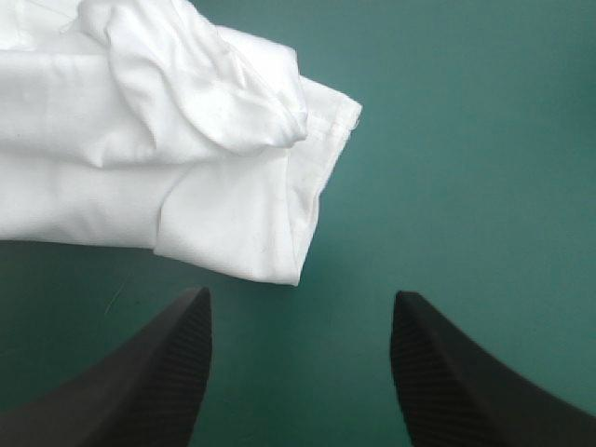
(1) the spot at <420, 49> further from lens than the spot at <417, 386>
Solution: Yes.
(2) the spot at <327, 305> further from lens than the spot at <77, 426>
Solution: Yes.
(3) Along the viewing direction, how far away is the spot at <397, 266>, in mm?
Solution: About 261 mm.
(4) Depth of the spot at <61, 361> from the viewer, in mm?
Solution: About 246 mm.
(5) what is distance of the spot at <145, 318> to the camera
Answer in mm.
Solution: About 250 mm.
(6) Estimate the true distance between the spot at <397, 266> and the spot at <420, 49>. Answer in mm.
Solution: About 127 mm.
